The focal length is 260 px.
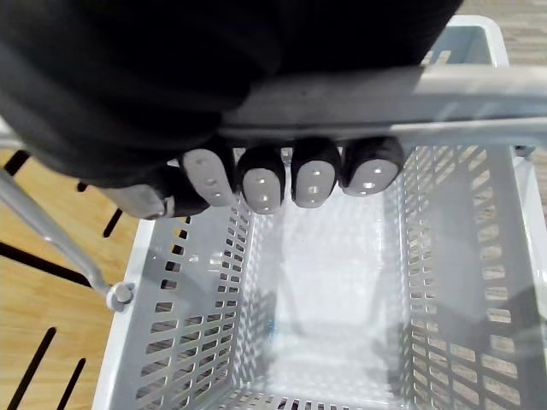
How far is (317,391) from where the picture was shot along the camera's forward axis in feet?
0.957

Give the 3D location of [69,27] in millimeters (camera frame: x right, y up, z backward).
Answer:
(-29, 27, -37)

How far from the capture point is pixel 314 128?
0.229 feet

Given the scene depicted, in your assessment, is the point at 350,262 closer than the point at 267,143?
No

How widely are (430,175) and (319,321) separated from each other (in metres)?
0.205

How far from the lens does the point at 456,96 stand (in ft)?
0.193

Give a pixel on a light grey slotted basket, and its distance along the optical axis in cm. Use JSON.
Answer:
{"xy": [193, 342], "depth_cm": 23.4}

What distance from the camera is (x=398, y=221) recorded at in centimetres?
33.5

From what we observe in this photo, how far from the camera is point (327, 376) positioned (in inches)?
11.55

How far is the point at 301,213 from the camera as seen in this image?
0.366 metres

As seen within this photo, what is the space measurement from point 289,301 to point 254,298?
0.045 metres

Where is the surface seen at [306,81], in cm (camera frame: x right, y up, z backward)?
(0.9, 3.1, -6.0)

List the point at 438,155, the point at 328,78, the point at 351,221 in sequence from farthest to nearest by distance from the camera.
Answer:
the point at 351,221 > the point at 438,155 > the point at 328,78

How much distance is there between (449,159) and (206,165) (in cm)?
23.1

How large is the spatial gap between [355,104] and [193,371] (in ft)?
0.845

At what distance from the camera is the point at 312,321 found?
0.313 m

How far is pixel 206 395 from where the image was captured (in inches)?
10.46

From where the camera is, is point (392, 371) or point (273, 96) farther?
point (392, 371)
